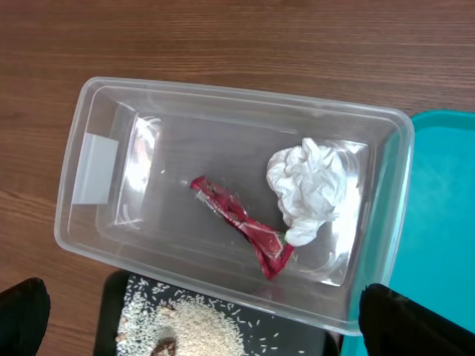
Could you tell me how far to the left or right the red wrapper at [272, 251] is from the fingers?
a. left 72 mm
b. right 72 mm
-> b
